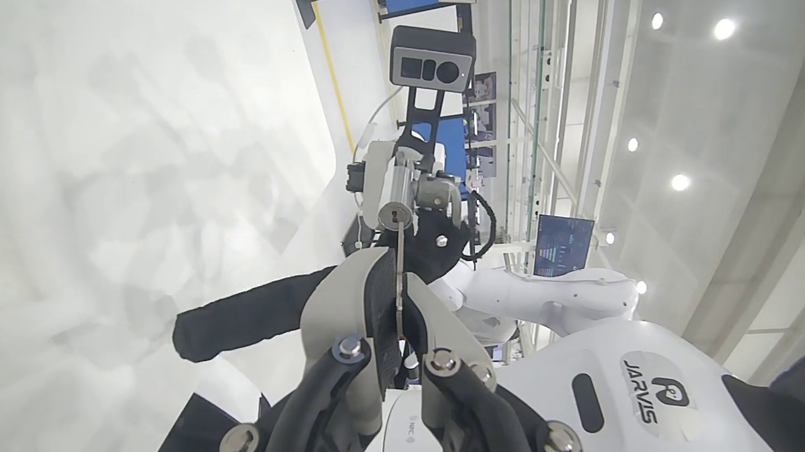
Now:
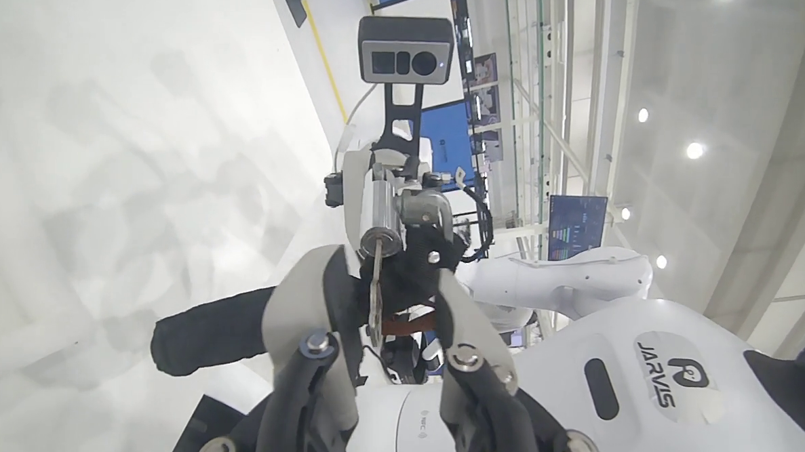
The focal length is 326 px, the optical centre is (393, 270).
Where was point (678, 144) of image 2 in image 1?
[664, 175]
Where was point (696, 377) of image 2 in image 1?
[678, 396]
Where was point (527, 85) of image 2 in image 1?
[524, 106]
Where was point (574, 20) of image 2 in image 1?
[574, 48]
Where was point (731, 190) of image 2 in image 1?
[712, 222]
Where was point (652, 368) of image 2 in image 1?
[637, 386]
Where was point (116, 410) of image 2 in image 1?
[113, 395]
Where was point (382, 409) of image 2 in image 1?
hidden
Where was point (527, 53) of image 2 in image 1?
[526, 75]
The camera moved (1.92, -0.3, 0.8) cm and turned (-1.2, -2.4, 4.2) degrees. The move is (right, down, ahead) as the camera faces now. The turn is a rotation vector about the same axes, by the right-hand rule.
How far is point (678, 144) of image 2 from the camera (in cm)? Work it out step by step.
In image 1: (664, 175)
Lens distortion: too large to triangulate
Estimated depth ≈ 381.2 cm
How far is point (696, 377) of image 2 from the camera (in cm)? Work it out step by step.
In image 1: (678, 396)
Lens distortion: too large to triangulate
Estimated depth ≈ 29.0 cm
